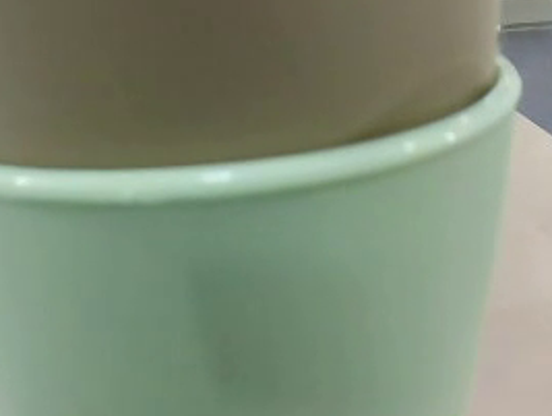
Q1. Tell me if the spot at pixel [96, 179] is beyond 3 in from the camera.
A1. No.

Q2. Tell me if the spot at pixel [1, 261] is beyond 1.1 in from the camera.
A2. Yes.

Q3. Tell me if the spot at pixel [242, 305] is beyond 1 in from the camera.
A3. Yes.

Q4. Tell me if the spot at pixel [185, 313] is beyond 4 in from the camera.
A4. No.

